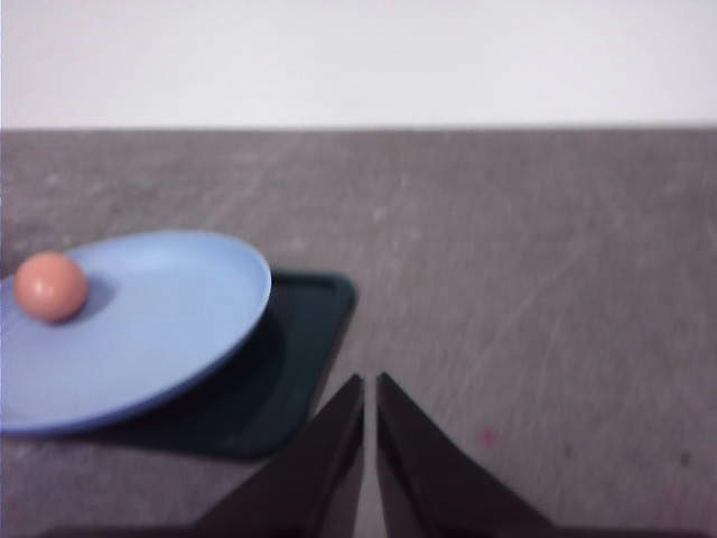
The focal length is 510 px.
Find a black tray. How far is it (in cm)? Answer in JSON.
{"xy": [248, 409], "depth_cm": 27.4}
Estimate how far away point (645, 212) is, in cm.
44.8
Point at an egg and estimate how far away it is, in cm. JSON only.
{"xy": [50, 283], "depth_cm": 32.3}
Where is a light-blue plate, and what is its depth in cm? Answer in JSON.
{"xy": [177, 297], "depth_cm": 35.9}
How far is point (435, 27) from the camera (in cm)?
62.5
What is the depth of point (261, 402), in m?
0.28
